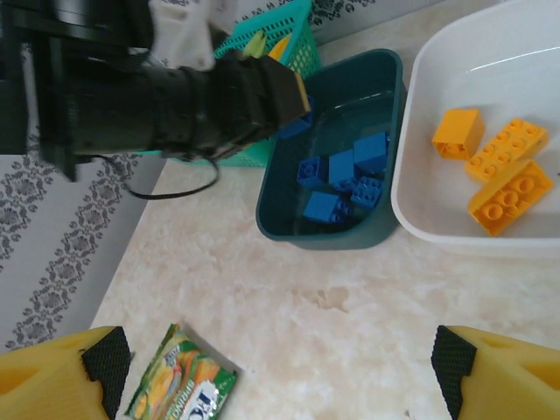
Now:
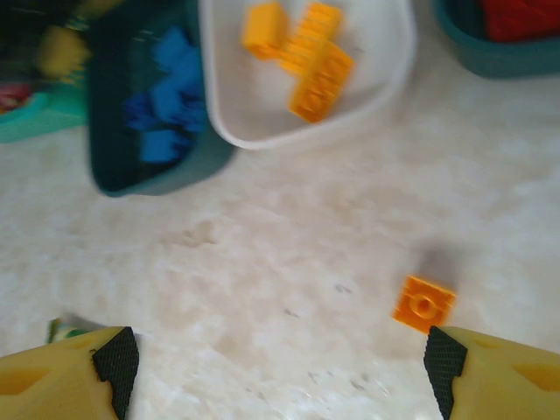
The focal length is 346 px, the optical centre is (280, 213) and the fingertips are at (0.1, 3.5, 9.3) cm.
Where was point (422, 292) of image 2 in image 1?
out of view
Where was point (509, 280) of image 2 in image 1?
out of view
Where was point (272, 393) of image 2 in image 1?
out of view
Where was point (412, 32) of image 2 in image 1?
out of view
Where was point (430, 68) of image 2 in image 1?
out of view
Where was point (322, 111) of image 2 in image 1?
[501, 223]
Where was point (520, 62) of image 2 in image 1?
out of view
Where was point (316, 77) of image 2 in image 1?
[504, 188]
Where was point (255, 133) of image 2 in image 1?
[423, 223]
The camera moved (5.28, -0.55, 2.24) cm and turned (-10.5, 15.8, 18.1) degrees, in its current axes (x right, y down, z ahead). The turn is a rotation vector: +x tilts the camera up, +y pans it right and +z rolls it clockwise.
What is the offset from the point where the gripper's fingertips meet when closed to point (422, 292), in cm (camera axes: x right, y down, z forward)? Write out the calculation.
Match in image 1: out of view, so can't triangulate
Estimated depth: about 22.2 cm
Right of the camera = (x - centre x) * depth / focal length = (422 - 280) * 22.2 / 346 = 9.1 cm
Down from the camera = (y - centre y) * depth / focal length = (292 - 213) * 22.2 / 346 = 5.1 cm
Offset = (right, down, depth) - fingertips = (9.1, 5.1, 22.2) - (0.1, 3.5, 9.3) = (9.0, 1.6, 12.9) cm
Would closing now pinch that exact spot? no
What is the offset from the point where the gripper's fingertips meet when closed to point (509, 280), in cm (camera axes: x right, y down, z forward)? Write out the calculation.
Match in image 1: out of view, so can't triangulate
Estimated depth: about 23.3 cm
Right of the camera: about 15.7 cm
Down from the camera: about 4.6 cm
Offset = (right, down, depth) - fingertips = (15.7, 4.6, 23.3) - (0.1, 3.5, 9.3) = (15.6, 1.1, 14.0) cm
Would closing now pinch that exact spot? no
